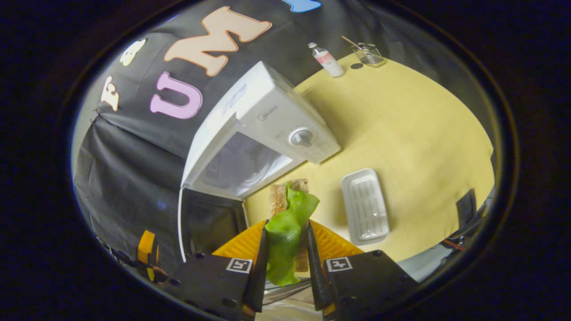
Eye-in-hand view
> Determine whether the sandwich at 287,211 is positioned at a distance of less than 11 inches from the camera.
Yes.
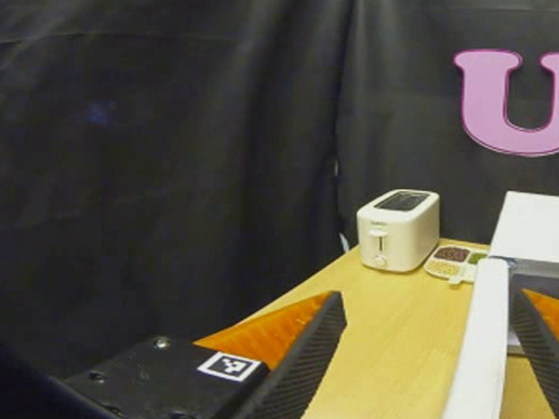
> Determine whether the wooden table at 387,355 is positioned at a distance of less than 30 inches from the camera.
Yes.
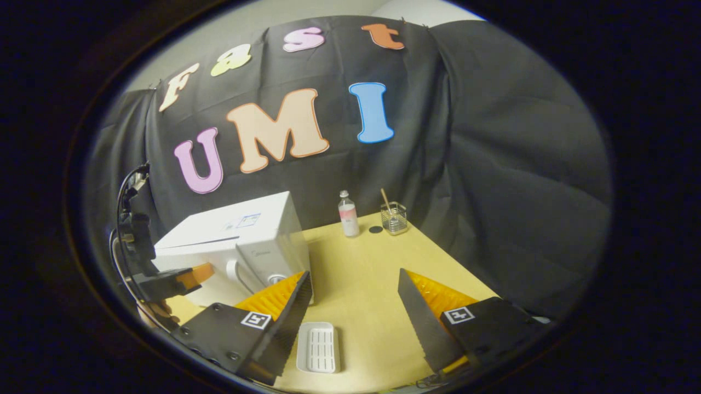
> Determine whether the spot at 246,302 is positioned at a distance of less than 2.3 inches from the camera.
No.
